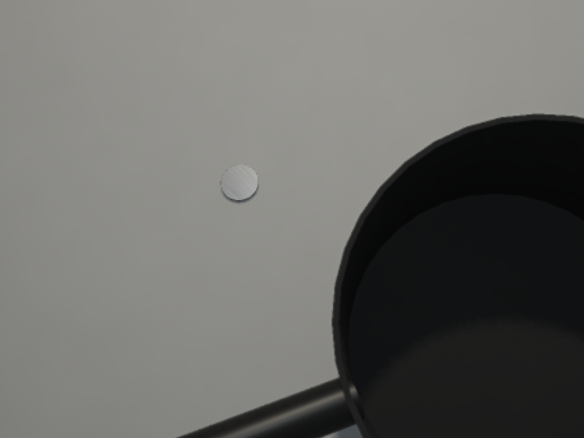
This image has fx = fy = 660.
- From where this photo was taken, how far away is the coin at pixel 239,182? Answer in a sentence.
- Judging by eye, the coin at pixel 239,182 is 17 in from the camera.
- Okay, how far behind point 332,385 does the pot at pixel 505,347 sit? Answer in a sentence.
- In this image, the pot at pixel 505,347 is behind point 332,385 by roughly 4 in.
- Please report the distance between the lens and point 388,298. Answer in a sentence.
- From where the picture was taken, point 388,298 is about 16 in away.
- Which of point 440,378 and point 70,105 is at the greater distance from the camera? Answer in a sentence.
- Between point 440,378 and point 70,105, the more distant from the lens is point 70,105.
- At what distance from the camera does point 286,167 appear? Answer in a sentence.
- Relative to the camera, point 286,167 sits at a depth of 17 in.
